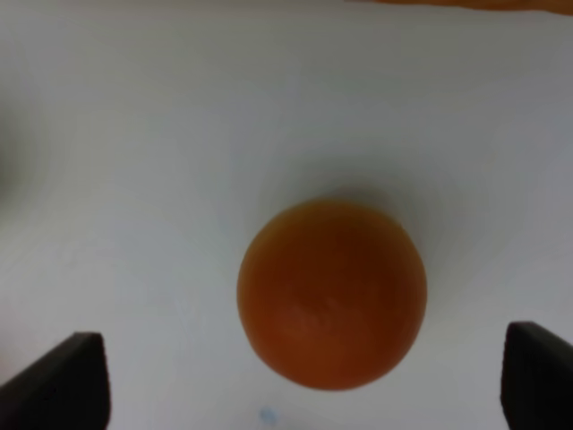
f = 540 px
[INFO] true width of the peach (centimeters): 6.9
